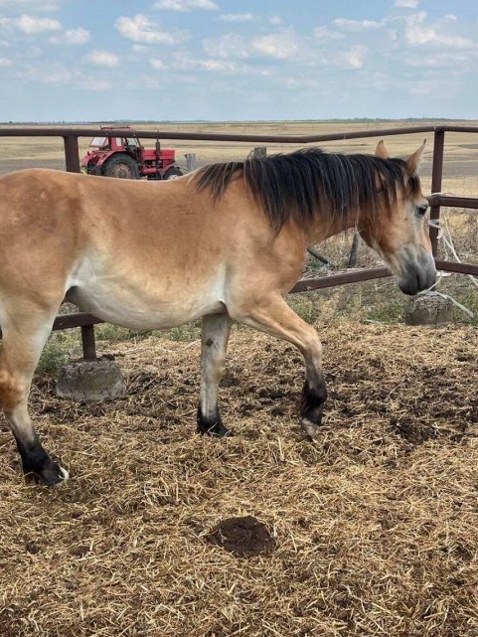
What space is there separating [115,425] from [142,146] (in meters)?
19.8

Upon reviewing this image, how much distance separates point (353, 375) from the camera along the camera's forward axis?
5.14 metres

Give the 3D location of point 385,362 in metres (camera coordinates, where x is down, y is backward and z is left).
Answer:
(0.35, -5.40, -1.16)

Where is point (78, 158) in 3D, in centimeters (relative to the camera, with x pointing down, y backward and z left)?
(-108, -481, 109)

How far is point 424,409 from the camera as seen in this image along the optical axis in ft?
14.6

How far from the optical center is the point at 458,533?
9.69 ft

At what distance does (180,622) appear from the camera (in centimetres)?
244

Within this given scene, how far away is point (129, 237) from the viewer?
351 cm

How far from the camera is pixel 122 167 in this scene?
20089 millimetres

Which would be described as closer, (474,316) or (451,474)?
(451,474)

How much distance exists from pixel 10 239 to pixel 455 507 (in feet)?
7.97

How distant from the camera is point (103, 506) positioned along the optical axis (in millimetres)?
3281

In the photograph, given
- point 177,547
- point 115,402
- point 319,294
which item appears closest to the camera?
point 177,547

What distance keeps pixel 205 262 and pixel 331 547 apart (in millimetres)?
1641

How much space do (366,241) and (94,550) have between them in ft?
8.59

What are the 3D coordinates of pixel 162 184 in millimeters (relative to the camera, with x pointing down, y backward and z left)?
(-729, -3851, 418)

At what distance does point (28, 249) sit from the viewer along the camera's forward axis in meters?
3.24

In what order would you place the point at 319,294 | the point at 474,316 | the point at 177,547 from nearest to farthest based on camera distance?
the point at 177,547 → the point at 474,316 → the point at 319,294

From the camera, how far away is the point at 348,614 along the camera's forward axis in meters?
2.47

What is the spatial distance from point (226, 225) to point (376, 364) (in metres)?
2.15

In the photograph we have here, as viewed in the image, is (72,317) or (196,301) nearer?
(196,301)

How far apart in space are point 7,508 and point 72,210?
1.47 m
